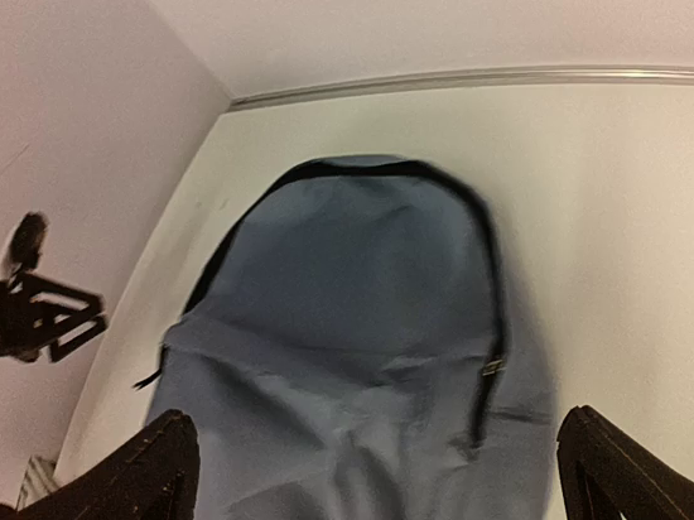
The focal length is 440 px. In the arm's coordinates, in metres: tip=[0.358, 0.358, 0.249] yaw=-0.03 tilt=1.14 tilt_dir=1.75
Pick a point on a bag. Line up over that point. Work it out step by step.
Bag: pixel (338, 350)
Spot straight below the gripper: (517, 464)
Offset right in the picture ≈ -0.121 m
Offset up in the picture ≈ 0.095 m
Picture right, in the arm's axes = (cos(yaw), sin(yaw)) = (cos(-0.03), sin(-0.03)) = (1.000, -0.030)
Picture up, in the arm's axes = (-sin(yaw), cos(yaw)) = (0.030, 1.000)
Move = offset right × picture right + offset up × picture up = -0.121 × (1.000, -0.030) + 0.095 × (0.030, 1.000) = (-0.118, 0.099) m
Target = tip + move = (0.358, 0.358) + (-0.118, 0.099) = (0.240, 0.457) m
Distance to move = √((-0.118)² + 0.099²) = 0.154 m
Already lined up (within 0.02 m)? 0.154 ≥ 0.02, so no
